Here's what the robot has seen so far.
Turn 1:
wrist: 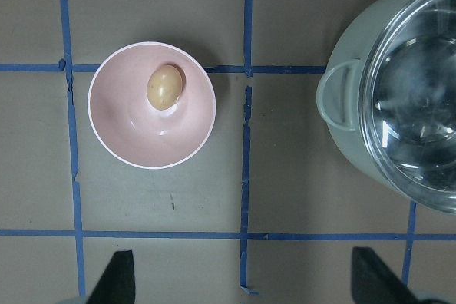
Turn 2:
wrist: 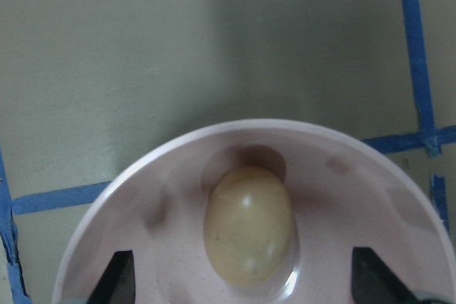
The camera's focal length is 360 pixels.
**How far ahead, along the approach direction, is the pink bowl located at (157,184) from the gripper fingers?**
0.5 inches

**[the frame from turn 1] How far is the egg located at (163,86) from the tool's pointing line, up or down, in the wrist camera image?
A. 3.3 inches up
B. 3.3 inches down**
A. 3.3 inches up

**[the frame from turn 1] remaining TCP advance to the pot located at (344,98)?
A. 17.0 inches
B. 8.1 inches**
B. 8.1 inches

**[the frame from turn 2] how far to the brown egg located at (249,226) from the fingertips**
0.6 inches

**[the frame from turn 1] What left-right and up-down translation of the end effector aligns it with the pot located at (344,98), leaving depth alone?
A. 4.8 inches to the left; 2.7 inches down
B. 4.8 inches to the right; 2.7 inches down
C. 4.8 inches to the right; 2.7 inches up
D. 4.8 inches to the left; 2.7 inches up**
C. 4.8 inches to the right; 2.7 inches up

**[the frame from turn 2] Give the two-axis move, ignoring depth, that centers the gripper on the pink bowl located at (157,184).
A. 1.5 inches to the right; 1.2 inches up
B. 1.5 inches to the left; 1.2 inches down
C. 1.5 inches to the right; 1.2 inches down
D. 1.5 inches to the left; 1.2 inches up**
D. 1.5 inches to the left; 1.2 inches up

